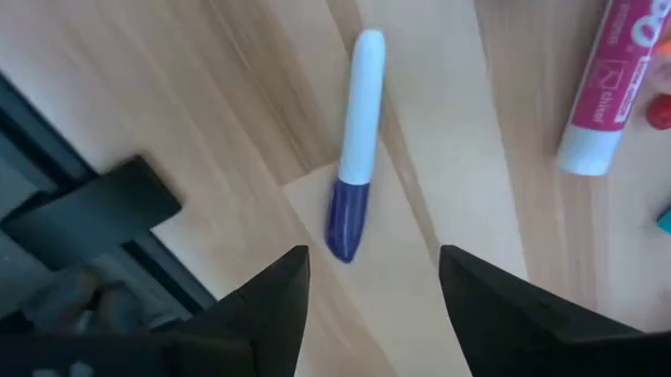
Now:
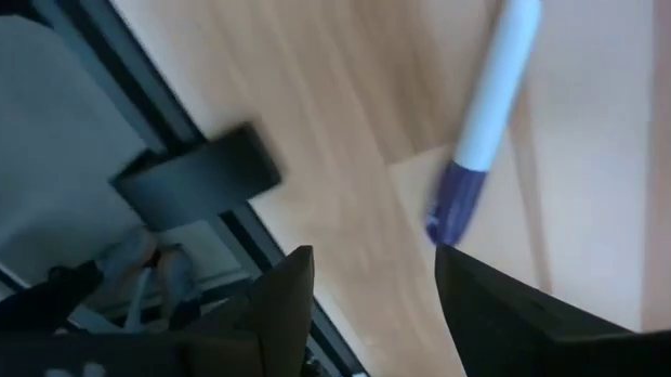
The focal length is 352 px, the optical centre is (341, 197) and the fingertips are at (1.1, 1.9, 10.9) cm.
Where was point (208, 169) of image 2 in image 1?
[103, 201]
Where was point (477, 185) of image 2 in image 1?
[363, 198]
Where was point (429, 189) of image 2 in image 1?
[324, 204]
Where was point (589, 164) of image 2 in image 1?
[460, 167]
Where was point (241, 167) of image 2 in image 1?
[137, 197]
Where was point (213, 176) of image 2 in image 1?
[108, 208]
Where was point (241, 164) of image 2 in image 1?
[136, 194]
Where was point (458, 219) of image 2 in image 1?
[352, 232]
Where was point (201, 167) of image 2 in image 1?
[96, 200]
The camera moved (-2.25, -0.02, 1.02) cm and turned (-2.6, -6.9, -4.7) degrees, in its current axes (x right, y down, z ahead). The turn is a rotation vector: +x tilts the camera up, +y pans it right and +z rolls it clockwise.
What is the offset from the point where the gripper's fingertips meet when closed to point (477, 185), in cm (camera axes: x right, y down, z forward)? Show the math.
Match in image 1: (363, 198)
Lens distortion: small
Without the rotation = (363, 198) rotated by (2.6, 6.9, 4.7) degrees = (407, 185)
Disparity in x = 407 − 477 = -70 px
Pixels from centre = 407 − 341 = 66 px
Depth = (focal length × move right − pixels from centre × move ahead) ÷ disparity = (352 × (-2.25) − 66 × 1.02) ÷ (-70) = (-792 − 67.32) ÷ (-70) = -859.32 ÷ (-70) = 12.3 cm
Right of the camera = (x − centre x) × depth ÷ focal length = (477 − 341) × 12.3 ÷ 352 = 4.8 cm
Down from the camera = (y − centre y) × depth ÷ focal length = (185 − 197) × 12.3 ÷ 352 = -0.4 cm
From the fingertips = (right, down, depth) − fingertips = (4.8, -0.4, 12.3) − (1.1, 1.9, 10.9) = (3.7, -2.3, 1.4) cm
Is that point where the fingertips would close? no
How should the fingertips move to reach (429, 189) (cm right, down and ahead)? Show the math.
Match in image 1: (324, 204)
Lens distortion: small
Without the rotation = (324, 204) rotated by (2.6, 6.9, 4.7) degrees = (367, 188)
Disparity in x = 367 − 429 = -62 px
Pixels from centre = 367 − 341 = 26 px
Depth = (focal length × move right − pixels from centre × move ahead) ÷ disparity = (352 × (-2.25) − 26 × 1.02) ÷ (-62) = (-792 − 26.52) ÷ (-62) = -818.52 ÷ (-62) = 13.2 cm
Right of the camera = (x − centre x) × depth ÷ focal length = (429 − 341) × 13.2 ÷ 352 = 3.3 cm
Down from the camera = (y − centre y) × depth ÷ focal length = (189 − 197) × 13.2 ÷ 352 = -0.3 cm
From the fingertips = (right, down, depth) − fingertips = (3.3, -0.3, 13.2) − (1.1, 1.9, 10.9) = (2.2, -2.2, 2.3) cm
Is that point where the fingertips would close? no
